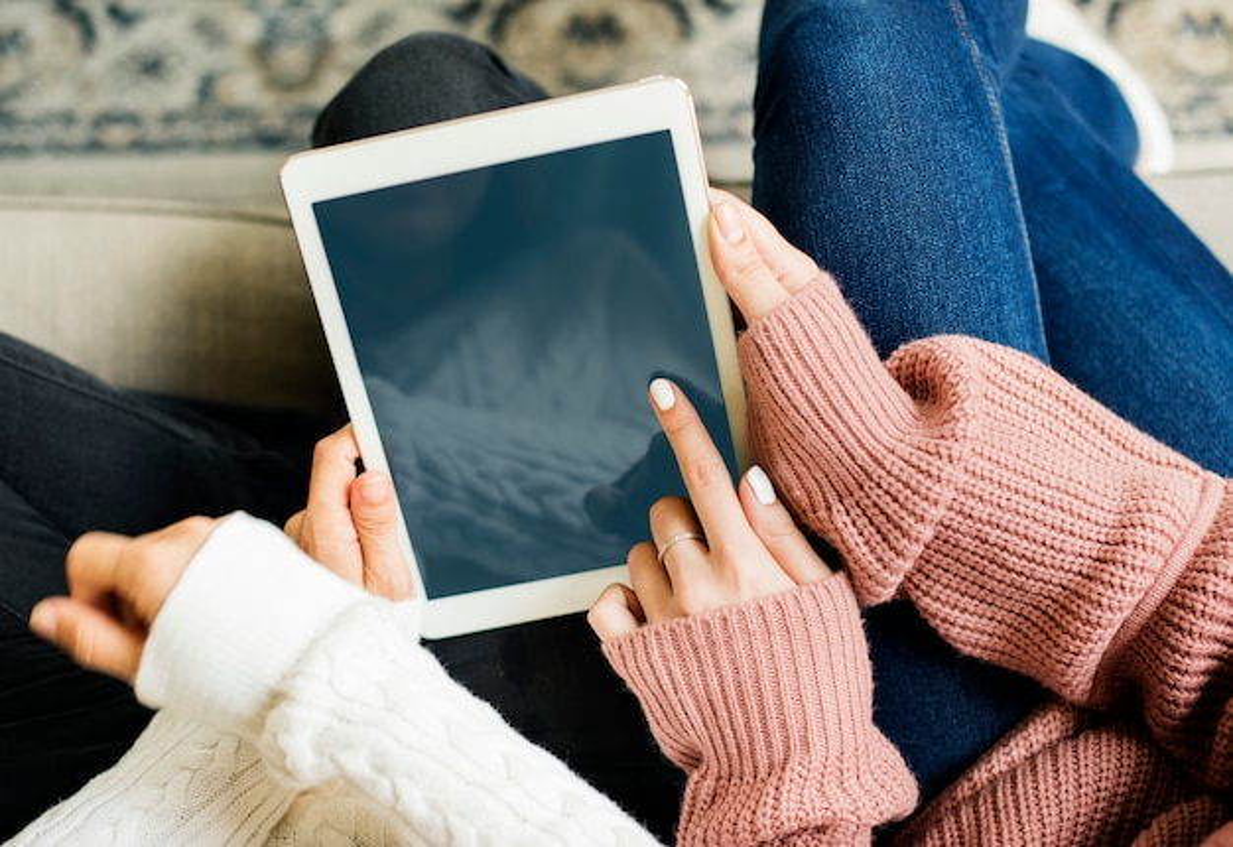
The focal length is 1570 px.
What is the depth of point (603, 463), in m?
0.73
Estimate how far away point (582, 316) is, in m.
0.70
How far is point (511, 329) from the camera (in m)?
0.71
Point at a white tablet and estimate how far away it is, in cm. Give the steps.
Pixel: (522, 335)
Edges: (515, 623), (522, 107)
Apparent span = √((522 - 515)² + (623 - 107)²) = 516 px
Actual span ≈ 23.0 cm
Depth = focal length · actual span / apparent span = 1570 · 23.0 / 516 = 70.0 cm
